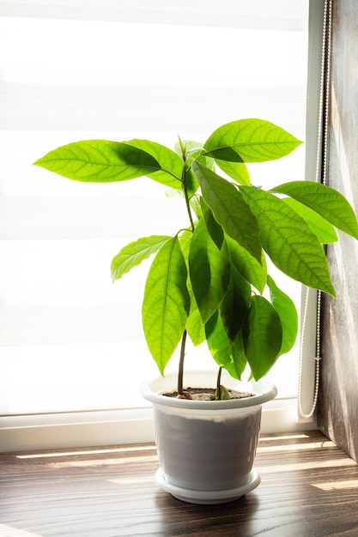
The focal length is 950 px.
Not the length, the width: how wide is the white ceramic pot? 160 millimeters
Not the length, the width: how wide is the large green leaf seen at (166, 302)? 53 millimeters
wondering how long the pot rim is 175 millimeters
